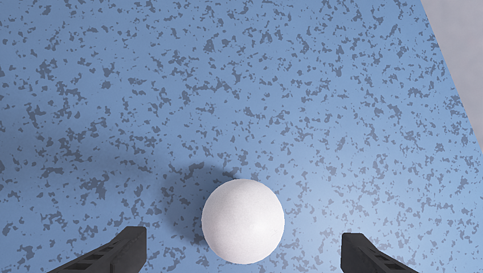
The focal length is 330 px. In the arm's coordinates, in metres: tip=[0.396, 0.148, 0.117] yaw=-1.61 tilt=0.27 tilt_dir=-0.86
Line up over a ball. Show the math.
Ball: at (242, 221)
Where the gripper would land: (226, 228)
Offset right in the picture ≈ 0.009 m
Offset up in the picture ≈ 0.004 m
Picture right, in the arm's axes = (cos(yaw), sin(yaw)) = (cos(-1.61), sin(-1.61)) = (-0.039, -0.999)
Picture up, in the arm's axes = (-sin(yaw), cos(yaw)) = (0.999, -0.039)
Move = offset right × picture right + offset up × picture up = 0.009 × (-0.039, -0.999) + 0.004 × (0.999, -0.039) = (0.004, -0.009) m
Target = tip + move = (0.396, 0.148) + (0.004, -0.009) = (0.400, 0.139) m
Distance to move = √(0.004² + (-0.009)²) = 0.010 m
Already lined up (within 0.02 m)? 0.010 < 0.02, so yes
